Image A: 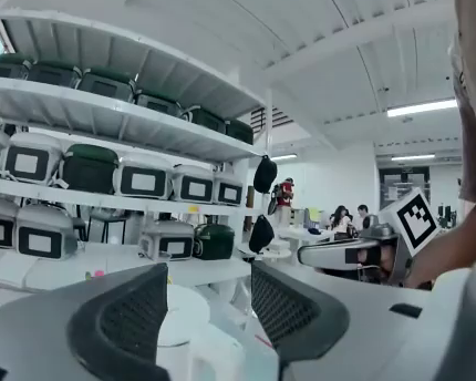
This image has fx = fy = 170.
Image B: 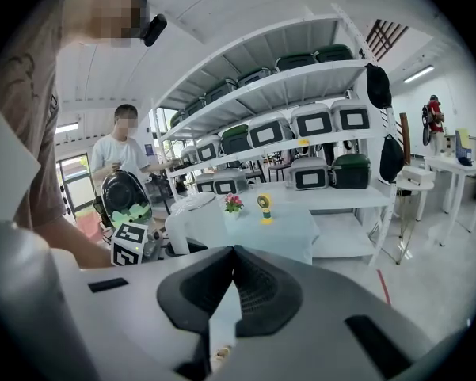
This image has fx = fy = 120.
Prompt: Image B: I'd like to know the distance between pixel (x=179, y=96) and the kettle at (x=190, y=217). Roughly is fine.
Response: 1.5 metres

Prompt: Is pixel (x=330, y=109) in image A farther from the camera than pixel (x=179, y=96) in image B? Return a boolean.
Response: true

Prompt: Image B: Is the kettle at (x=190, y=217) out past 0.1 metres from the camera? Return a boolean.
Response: true

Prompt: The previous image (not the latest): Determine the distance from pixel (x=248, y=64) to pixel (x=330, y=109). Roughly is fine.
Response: 1.9 metres

